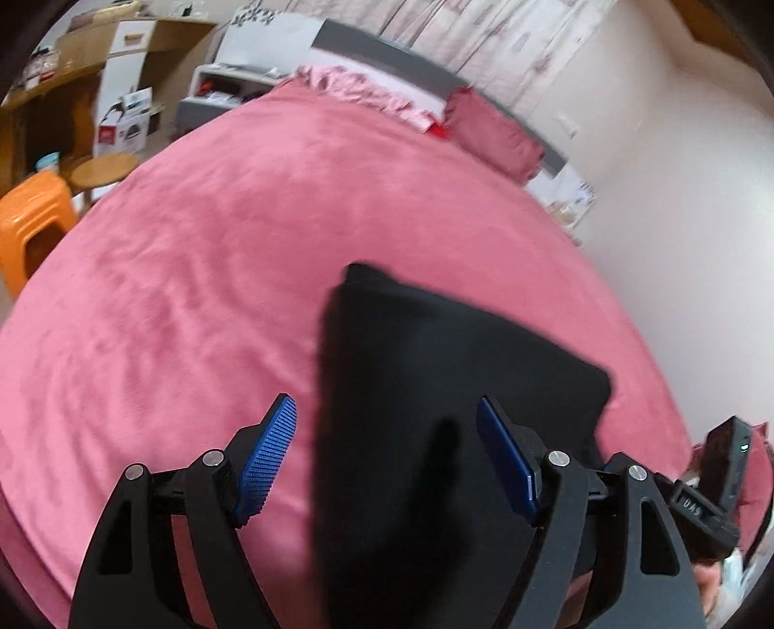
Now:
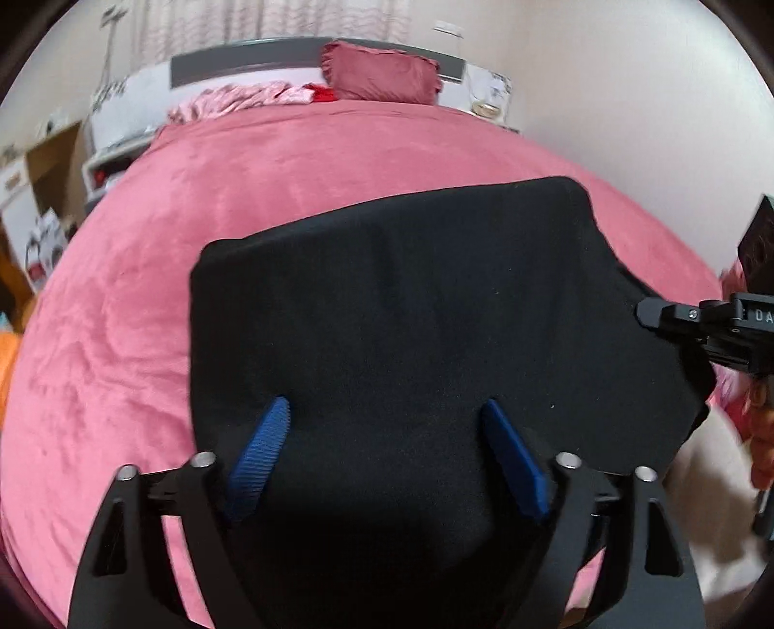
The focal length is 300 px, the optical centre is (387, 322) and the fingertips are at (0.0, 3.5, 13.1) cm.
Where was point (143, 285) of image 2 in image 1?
[279, 244]
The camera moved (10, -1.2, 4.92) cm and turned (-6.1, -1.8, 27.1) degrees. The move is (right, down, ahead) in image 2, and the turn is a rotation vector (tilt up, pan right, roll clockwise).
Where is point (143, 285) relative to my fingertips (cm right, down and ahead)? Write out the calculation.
In image 1: (279, 244)
Lens distortion: too large to triangulate
Estimated depth ≈ 19.9 cm
Right of the camera ≈ -21.7 cm
Down from the camera ≈ -3.2 cm
From the fingertips = (right, down, depth) − fingertips = (-21.7, -3.2, 19.9) − (0.0, 3.5, 13.1) = (-21.7, -6.7, 6.8) cm
Between the fingers? no
